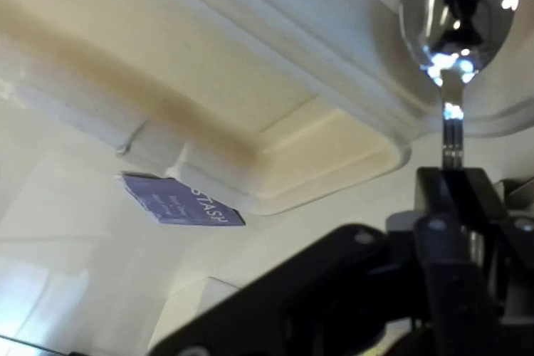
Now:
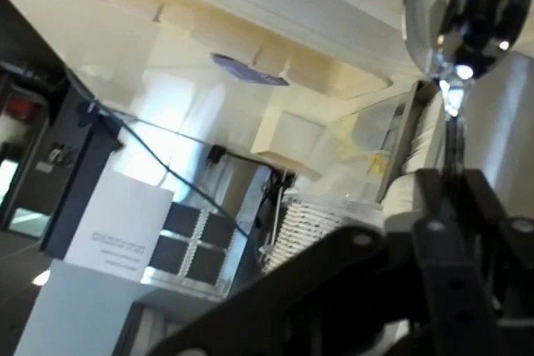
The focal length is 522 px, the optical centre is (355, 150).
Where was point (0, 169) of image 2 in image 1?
out of view
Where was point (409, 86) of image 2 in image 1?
hidden
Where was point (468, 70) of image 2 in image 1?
moved
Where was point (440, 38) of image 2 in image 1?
moved
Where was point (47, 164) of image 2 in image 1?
out of view
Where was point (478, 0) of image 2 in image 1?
moved
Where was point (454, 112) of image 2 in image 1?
moved
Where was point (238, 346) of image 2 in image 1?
on the gripper
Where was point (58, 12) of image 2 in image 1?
out of view
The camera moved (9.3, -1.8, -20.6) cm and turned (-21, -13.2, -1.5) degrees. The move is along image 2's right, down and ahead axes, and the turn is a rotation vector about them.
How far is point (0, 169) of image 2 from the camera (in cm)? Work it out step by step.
Same point in image 1: out of view, so can't triangulate
Estimated depth ≈ 310.6 cm
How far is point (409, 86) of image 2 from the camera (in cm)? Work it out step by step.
Same point in image 1: hidden, so can't triangulate
Estimated depth ≈ 45.3 cm
